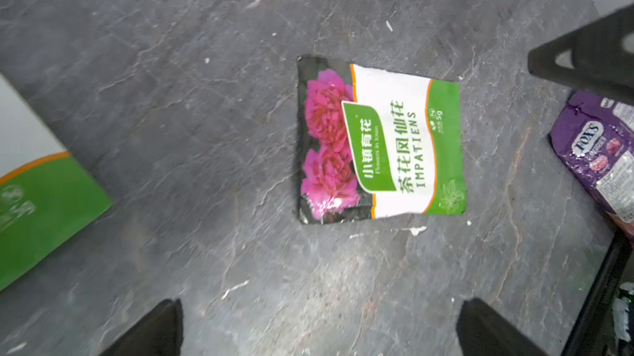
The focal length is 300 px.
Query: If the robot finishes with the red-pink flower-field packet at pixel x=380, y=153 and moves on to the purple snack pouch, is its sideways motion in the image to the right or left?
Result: Right
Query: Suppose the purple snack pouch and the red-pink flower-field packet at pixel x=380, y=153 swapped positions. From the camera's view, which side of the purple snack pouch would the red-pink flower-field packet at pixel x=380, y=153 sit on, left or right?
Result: Right
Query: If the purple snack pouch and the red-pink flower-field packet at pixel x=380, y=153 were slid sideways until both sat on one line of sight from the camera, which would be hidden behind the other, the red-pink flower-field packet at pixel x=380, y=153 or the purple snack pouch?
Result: The purple snack pouch
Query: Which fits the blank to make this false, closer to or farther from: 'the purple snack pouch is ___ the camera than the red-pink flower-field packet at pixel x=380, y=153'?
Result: Closer to
